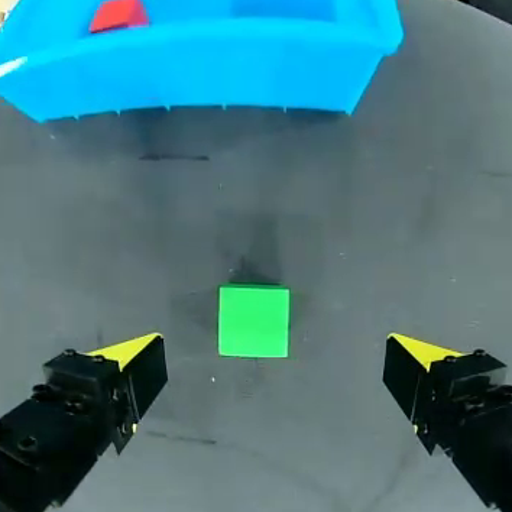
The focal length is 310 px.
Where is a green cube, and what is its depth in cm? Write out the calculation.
Position in the image: (252, 313)
Endpoints: (219, 321), (288, 321)
Size in the image = 288 − 219 = 69 px
Actual size ≈ 2.8 cm
Distance from the camera = focal length × actual size / size in the image = 310 × 2.8 / 69 = 12.6 cm
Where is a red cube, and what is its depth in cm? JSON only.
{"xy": [120, 13], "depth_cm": 13.4}
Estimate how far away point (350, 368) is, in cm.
14.5
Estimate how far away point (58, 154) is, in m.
0.150
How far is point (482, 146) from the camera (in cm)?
16.7
